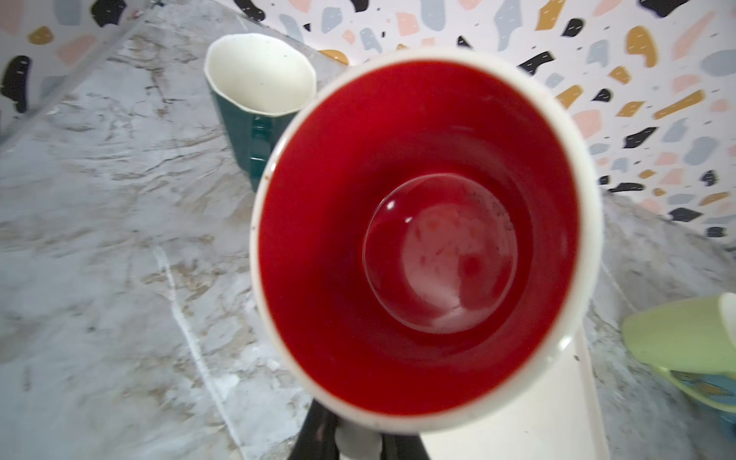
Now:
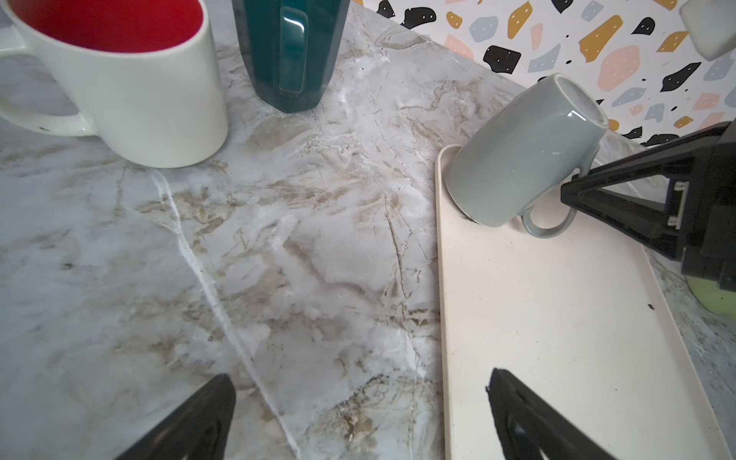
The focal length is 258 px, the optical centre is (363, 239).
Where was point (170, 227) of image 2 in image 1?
[166, 295]
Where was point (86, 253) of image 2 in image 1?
[104, 318]
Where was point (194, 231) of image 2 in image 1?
[185, 298]
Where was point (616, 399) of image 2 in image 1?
[525, 440]
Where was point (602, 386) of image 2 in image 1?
[514, 429]
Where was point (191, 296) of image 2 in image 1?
[179, 352]
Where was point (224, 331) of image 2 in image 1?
[204, 380]
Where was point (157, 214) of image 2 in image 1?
[157, 284]
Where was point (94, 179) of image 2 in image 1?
[111, 257]
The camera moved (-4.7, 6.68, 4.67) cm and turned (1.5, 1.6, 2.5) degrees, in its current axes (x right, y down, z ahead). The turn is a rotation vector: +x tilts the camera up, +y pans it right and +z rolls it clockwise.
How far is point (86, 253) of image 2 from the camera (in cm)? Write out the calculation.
Same point in image 1: (104, 318)
Lens distortion: small
With the camera's turn undone = (104, 318) rotated by (-1.5, -1.6, -2.5) degrees = (91, 340)
Disparity in y = 340 - 253 = 87 px
Pixels from centre = 340 - 239 = 101 px
Depth = (focal length * move down - pixels from centre * move ahead) / disparity = (258 * 6.68 - 101 * 4.67) / 87 = (1723.44 - 471.67) / 87 = 1251.77 / 87 = 14.4 cm
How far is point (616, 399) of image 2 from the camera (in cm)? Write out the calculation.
Same point in image 1: (525, 440)
Lens distortion: small, but non-square pixels can throw off triangulation
Depth by eye: about 21.8 cm
